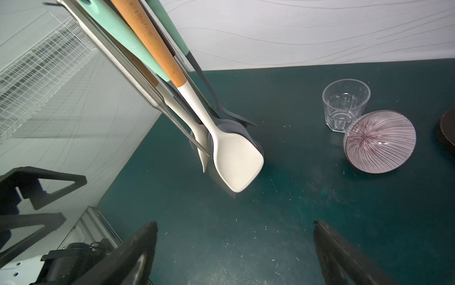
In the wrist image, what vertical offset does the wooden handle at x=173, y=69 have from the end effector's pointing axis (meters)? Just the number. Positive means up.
+0.071

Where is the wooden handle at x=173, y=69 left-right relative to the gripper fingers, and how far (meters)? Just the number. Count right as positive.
-0.077

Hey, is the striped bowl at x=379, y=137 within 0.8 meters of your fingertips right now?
Yes

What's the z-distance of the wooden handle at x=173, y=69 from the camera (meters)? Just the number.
0.199

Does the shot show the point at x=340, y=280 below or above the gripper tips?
Below

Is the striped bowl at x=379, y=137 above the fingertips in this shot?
Yes

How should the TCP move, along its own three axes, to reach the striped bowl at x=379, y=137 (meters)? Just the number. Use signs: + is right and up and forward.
+0.272, -0.043, +0.209

